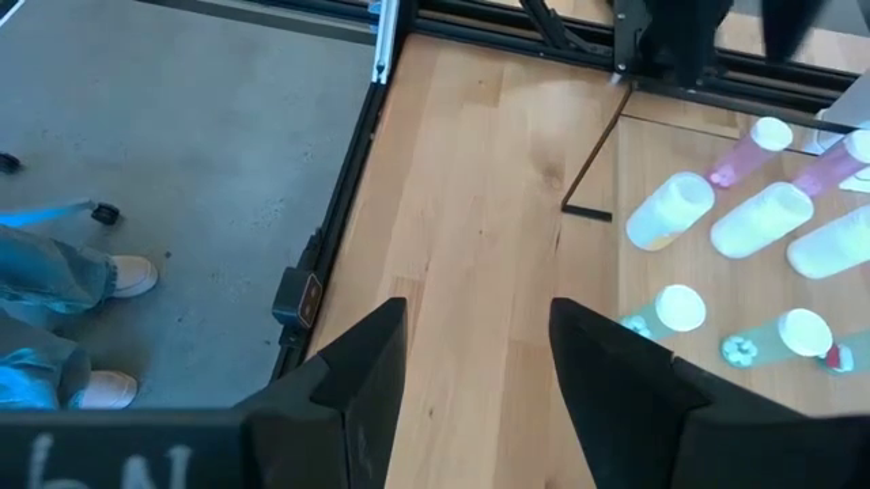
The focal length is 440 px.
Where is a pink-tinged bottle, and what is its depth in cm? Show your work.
Pixel: (768, 137)
Opposite edges: (736, 141), (760, 165)
Span in the image = √((760 - 736)² + (165 - 141)²) = 34 px
Physical span ≈ 2.6 cm
Distance = focal length · physical span / span in the image = 440 · 2.6 / 34 = 33.6 cm
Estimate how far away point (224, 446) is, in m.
0.034
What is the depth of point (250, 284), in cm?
128.9
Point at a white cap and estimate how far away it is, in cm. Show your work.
Pixel: (681, 310)
Opposite edges: (655, 307), (704, 307)
Span in the image = 704 - 655 = 49 px
Physical span ≈ 2.9 cm
Distance = focal length · physical span / span in the image = 440 · 2.9 / 49 = 26.0 cm
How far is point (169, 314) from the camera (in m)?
1.234
